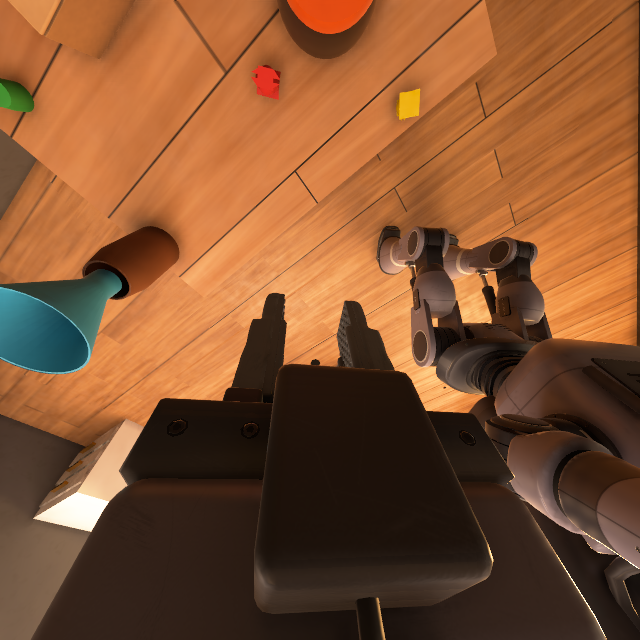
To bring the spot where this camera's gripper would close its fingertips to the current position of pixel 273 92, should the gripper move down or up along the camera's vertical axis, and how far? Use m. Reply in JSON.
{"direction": "up", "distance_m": 0.300}

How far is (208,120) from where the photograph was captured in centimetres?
35.8

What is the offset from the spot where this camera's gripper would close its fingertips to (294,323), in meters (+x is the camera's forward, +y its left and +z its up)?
(1.368, 0.152, -0.024)

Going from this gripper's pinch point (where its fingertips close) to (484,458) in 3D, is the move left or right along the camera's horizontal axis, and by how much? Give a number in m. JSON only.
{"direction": "right", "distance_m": 0.049}

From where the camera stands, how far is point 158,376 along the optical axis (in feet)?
5.718

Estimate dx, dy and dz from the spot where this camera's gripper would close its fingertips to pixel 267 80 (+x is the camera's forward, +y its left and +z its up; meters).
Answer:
(0.157, 0.062, 0.300)

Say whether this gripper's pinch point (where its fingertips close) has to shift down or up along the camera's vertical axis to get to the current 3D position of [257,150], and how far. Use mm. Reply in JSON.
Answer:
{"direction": "up", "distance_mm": 257}

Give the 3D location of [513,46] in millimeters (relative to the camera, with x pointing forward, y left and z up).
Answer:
(877, -682, 964)

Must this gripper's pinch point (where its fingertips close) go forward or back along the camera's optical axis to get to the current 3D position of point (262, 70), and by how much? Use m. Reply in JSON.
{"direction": "forward", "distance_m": 0.151}

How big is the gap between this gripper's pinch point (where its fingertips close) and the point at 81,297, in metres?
0.277

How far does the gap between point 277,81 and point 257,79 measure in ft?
0.087

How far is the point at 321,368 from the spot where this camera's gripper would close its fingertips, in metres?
0.104

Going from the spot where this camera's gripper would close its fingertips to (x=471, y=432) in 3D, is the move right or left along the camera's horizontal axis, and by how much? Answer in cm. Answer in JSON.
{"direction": "right", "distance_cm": 4.9}

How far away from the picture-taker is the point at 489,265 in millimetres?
911

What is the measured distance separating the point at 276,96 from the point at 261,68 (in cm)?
3.9

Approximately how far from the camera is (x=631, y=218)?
1238 mm

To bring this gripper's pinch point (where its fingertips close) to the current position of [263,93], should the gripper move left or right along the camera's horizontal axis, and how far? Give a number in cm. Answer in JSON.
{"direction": "left", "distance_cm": 7.0}

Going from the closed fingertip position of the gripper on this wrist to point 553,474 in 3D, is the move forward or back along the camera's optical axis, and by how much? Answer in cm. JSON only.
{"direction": "forward", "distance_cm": 11.4}

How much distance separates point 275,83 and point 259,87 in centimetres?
2.2

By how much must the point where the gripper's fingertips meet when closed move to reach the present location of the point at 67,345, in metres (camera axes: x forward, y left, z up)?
(0.135, 0.293, -0.033)
